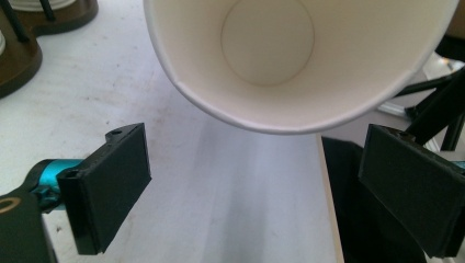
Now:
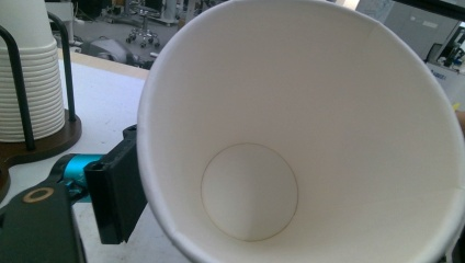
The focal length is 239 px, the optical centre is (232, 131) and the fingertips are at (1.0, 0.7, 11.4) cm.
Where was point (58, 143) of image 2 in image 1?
[76, 15]
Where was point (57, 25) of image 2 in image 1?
out of view
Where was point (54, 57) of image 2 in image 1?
out of view
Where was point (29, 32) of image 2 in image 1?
out of view
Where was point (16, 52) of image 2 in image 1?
out of view
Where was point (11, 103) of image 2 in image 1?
out of view
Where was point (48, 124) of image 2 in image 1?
out of view
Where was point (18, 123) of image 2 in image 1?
out of view
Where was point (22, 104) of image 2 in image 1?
out of view
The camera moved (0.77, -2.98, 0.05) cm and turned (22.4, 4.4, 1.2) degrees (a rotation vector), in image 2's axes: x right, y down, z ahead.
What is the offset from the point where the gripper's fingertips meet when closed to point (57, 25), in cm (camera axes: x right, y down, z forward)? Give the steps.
Same point in image 1: out of view, so can't triangulate
Estimated depth: about 24.0 cm
Right of the camera: about -17.8 cm
Down from the camera: about -10.8 cm
Offset = (right, down, depth) - fingertips = (-17.8, -10.8, 24.0) - (1.0, 0.7, 11.4) = (-18.8, -11.5, 12.6) cm
Between the fingers? no
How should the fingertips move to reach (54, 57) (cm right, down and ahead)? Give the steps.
Same point in image 1: out of view, so can't triangulate
Estimated depth: about 23.9 cm
Right of the camera: about -18.1 cm
Down from the camera: about -7.5 cm
Offset = (right, down, depth) - fingertips = (-18.1, -7.5, 23.9) - (1.0, 0.7, 11.4) = (-19.1, -8.2, 12.5) cm
Between the fingers? no
